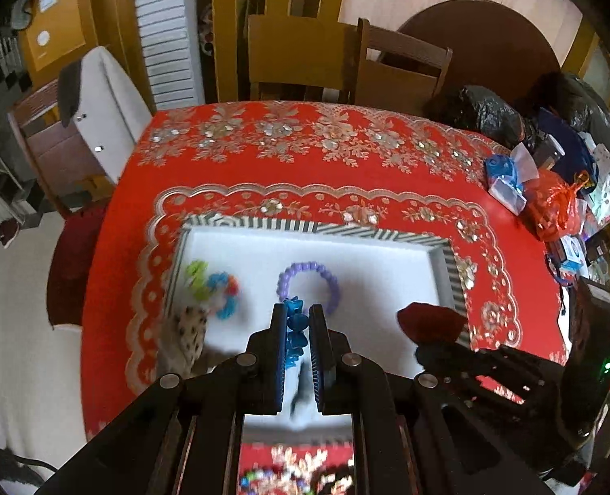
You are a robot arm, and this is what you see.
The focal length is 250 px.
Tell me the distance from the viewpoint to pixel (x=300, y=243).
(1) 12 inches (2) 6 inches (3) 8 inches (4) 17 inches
1
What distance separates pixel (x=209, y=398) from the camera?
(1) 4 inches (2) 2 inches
2
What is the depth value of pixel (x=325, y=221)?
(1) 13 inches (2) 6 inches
1
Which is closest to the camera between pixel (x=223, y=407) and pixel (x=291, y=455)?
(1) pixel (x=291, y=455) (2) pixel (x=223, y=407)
2
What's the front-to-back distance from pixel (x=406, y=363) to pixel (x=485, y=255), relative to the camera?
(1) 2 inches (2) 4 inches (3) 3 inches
2
